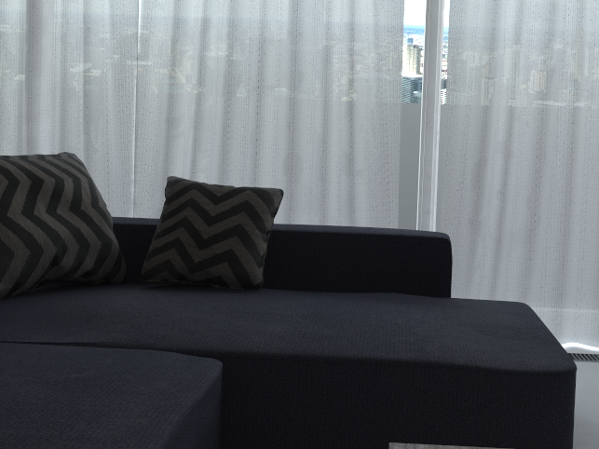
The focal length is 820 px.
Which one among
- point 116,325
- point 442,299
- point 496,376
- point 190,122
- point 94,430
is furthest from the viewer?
point 190,122

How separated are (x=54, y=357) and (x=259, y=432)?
1.66 ft

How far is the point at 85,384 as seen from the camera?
1.68 m

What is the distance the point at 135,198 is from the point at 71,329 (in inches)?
55.7

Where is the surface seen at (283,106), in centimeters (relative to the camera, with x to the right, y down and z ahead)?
(-7, -49, 344)

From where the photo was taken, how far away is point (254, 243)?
268 cm

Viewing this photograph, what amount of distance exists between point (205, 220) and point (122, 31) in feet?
3.89

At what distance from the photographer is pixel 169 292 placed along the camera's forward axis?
2546 millimetres

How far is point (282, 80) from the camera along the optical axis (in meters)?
3.44

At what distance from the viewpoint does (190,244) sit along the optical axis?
267 centimetres

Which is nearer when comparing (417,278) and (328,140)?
(417,278)

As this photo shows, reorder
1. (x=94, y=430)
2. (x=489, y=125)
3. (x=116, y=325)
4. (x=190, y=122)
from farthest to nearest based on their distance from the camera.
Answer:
(x=190, y=122) > (x=489, y=125) > (x=116, y=325) > (x=94, y=430)

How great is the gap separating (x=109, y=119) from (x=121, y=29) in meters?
0.38

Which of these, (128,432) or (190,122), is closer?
(128,432)

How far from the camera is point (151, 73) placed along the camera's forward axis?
137 inches

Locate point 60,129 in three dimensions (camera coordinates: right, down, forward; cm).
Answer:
(-100, -40, 353)

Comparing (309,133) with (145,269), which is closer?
(145,269)

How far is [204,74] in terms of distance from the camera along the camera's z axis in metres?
3.44

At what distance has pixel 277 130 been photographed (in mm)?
3474

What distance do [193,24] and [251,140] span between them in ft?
1.79

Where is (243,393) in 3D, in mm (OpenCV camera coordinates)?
(-131, 401, 2009)

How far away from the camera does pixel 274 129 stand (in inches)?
137

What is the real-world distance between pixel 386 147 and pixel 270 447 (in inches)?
65.7
